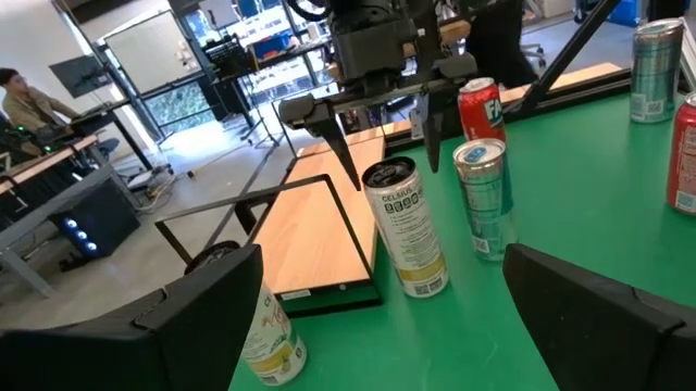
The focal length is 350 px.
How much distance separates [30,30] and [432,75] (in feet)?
15.687

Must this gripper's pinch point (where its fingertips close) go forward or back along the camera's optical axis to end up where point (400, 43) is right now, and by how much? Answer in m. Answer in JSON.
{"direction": "forward", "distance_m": 0.168}

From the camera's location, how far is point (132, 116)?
12.497ft

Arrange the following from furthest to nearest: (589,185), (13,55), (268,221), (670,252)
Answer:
1. (13,55)
2. (268,221)
3. (589,185)
4. (670,252)

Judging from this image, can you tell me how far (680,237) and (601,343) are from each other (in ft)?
1.308

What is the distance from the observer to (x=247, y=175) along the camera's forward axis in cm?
287.9

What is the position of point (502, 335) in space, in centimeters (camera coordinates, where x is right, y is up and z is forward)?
(14.3, -13.0, 33.1)

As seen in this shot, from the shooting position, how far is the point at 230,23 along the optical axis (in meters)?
3.342

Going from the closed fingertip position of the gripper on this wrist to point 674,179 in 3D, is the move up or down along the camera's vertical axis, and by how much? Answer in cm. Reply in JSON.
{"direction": "up", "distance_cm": 3.8}

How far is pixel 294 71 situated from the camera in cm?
351.8

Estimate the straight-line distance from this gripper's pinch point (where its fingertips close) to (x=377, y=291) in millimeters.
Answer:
308

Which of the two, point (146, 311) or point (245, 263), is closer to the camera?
point (146, 311)

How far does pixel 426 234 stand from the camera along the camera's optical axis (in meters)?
0.355

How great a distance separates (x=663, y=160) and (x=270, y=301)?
51.9 centimetres

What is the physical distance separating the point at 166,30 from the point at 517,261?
13.665 ft

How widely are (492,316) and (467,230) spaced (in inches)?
5.52

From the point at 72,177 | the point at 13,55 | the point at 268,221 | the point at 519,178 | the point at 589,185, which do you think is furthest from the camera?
the point at 13,55

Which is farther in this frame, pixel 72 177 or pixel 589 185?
pixel 72 177

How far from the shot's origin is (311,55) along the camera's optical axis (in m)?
3.476

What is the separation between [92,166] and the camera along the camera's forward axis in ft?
9.173

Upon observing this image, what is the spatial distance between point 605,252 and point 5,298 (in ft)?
11.262

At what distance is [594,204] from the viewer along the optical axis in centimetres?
42.8

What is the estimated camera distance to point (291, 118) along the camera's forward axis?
0.320 m

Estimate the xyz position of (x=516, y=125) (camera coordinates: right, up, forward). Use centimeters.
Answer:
(31.3, 13.9, 66.6)

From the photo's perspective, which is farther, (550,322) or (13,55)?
(13,55)

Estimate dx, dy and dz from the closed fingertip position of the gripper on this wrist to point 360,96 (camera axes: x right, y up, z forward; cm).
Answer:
(-0.2, 11.2, 21.1)

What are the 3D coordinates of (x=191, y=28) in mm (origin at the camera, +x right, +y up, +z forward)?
(-1555, 1654, 3395)
